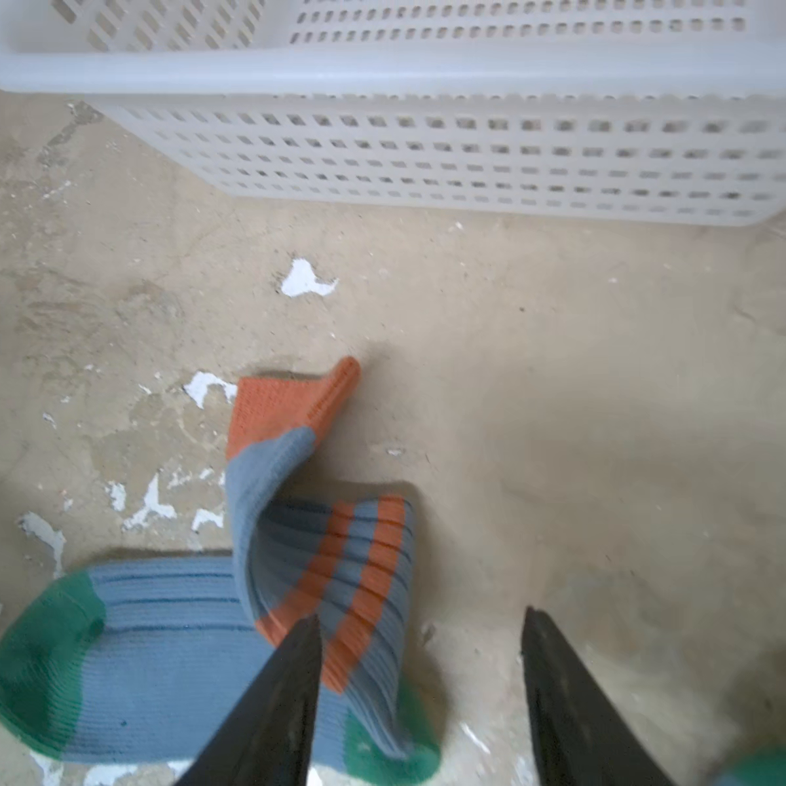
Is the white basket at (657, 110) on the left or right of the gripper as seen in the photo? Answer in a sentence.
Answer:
Relative to the end effector, the white basket at (657, 110) falls on the right.
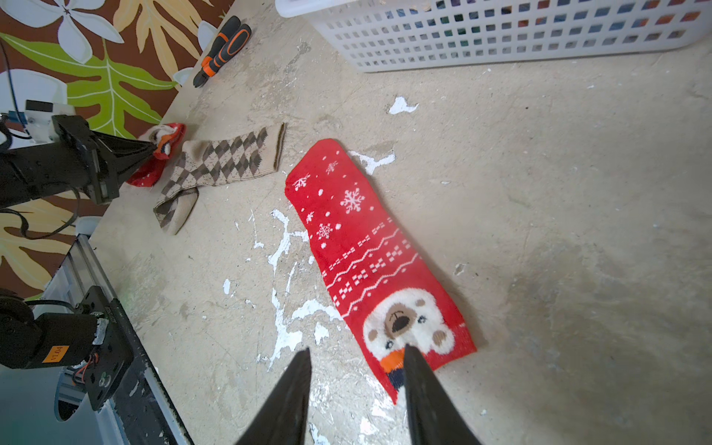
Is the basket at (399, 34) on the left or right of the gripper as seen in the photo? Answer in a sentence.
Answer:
Relative to the end effector, the basket at (399, 34) falls on the right.
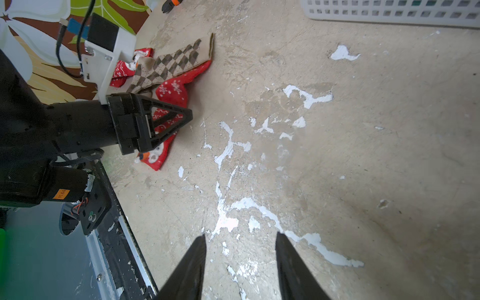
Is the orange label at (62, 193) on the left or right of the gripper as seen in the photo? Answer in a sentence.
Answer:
Relative to the end effector, the orange label at (62, 193) falls on the left.
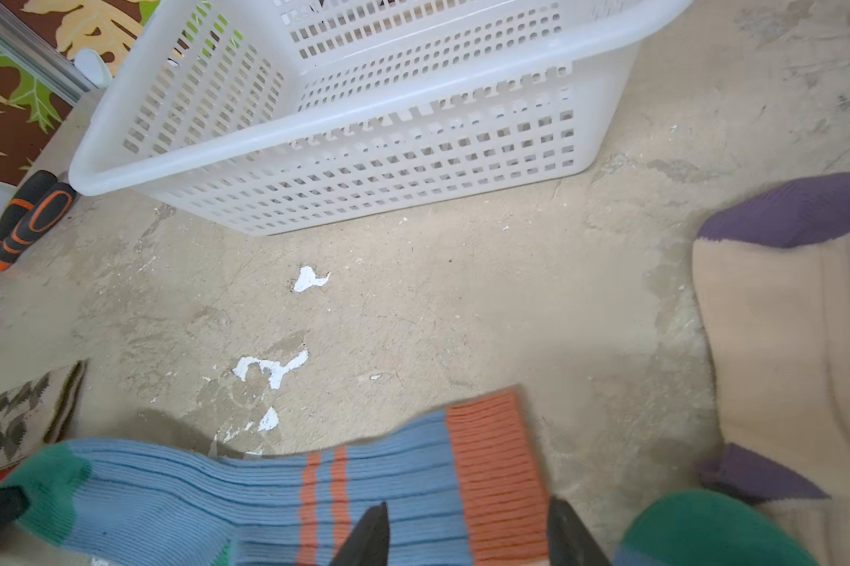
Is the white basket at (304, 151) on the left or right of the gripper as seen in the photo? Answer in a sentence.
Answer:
Relative to the end effector, the white basket at (304, 151) falls on the left.
